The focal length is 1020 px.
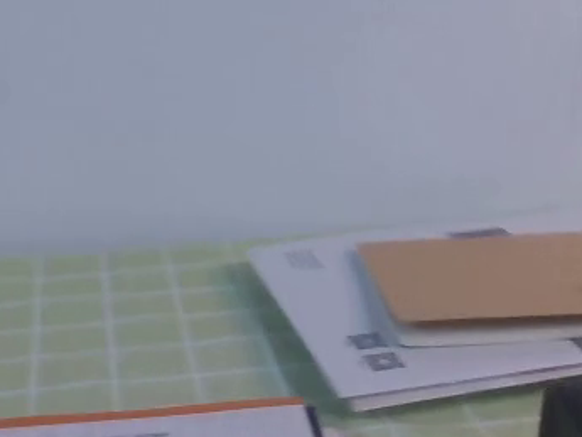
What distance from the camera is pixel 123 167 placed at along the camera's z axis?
0.750 m

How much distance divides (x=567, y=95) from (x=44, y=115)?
39.0 cm

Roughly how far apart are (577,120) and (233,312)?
1.041ft

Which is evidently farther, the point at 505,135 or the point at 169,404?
the point at 505,135

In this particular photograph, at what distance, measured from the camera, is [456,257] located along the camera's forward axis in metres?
0.689

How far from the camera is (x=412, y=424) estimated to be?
551 millimetres

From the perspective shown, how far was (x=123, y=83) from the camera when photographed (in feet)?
2.363

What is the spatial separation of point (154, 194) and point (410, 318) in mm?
253

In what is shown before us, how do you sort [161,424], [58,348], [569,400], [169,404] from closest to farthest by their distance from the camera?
[569,400]
[161,424]
[169,404]
[58,348]

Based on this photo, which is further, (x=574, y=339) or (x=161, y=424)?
(x=574, y=339)

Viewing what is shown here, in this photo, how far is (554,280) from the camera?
650mm

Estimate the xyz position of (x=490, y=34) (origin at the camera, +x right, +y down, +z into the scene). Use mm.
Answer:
(143, -133, 756)

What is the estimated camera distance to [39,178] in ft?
2.431

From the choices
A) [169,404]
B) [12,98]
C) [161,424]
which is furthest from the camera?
[12,98]

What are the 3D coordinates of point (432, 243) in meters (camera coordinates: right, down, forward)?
(0.098, 0.018, 0.716)

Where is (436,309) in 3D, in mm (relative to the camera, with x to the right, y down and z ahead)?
(85, 54, 605)

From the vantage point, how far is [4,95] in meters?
0.708

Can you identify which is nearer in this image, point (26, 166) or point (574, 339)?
point (574, 339)

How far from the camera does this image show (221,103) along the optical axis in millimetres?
740

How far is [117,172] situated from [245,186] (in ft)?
0.320

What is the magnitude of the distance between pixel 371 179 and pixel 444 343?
0.734 ft

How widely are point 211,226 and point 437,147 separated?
183mm

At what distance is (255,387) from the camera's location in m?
0.587
